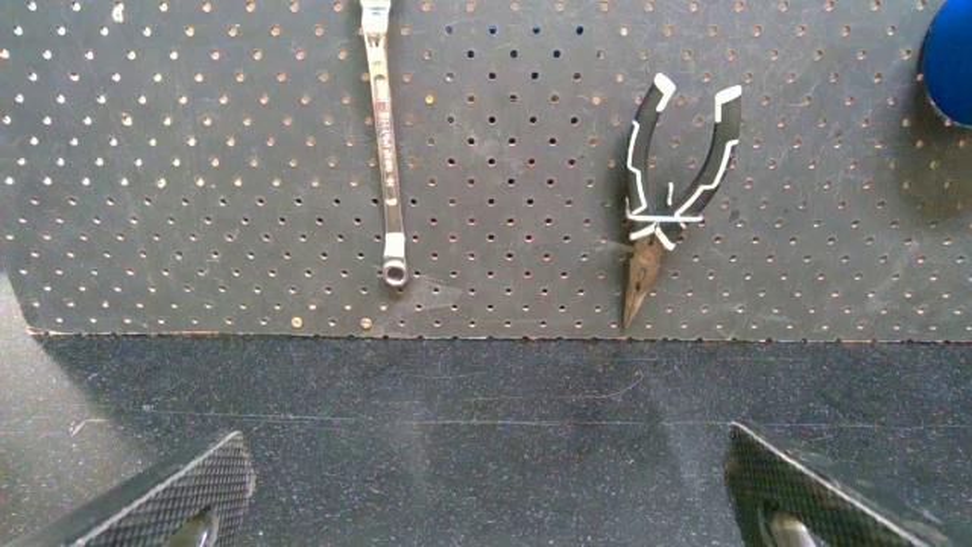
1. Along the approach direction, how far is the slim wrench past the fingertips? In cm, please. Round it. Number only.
23
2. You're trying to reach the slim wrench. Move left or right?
left
